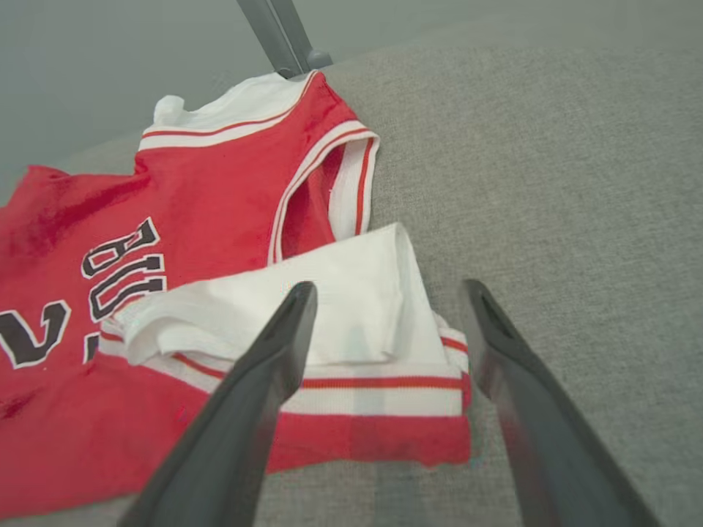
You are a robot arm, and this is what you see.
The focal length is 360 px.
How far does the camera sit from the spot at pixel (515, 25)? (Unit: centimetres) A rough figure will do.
26 cm
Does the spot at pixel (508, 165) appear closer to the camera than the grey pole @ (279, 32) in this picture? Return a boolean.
True
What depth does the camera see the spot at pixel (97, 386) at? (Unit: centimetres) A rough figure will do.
18 cm
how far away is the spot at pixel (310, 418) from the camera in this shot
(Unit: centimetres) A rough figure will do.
13 cm
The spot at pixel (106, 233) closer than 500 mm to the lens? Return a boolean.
True
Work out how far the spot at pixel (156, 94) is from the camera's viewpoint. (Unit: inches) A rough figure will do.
25 in
